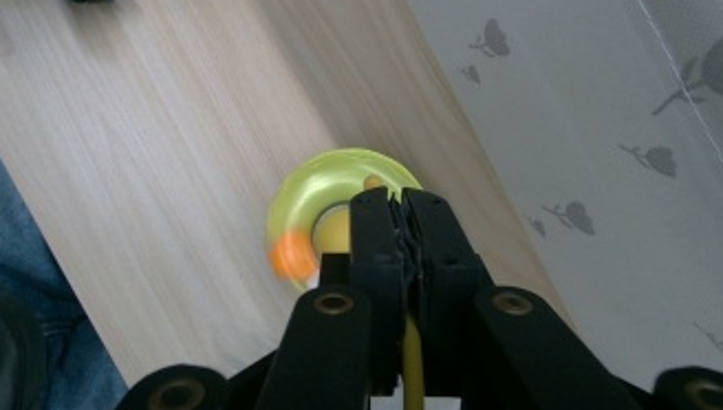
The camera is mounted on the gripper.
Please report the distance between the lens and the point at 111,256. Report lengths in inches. about 11.7 in
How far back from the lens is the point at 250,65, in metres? about 0.305 m
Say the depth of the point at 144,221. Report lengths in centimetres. about 29.9 cm
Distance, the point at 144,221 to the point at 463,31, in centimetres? about 22.2 cm
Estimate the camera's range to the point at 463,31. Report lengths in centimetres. about 25.4 cm
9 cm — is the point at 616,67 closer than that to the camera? no
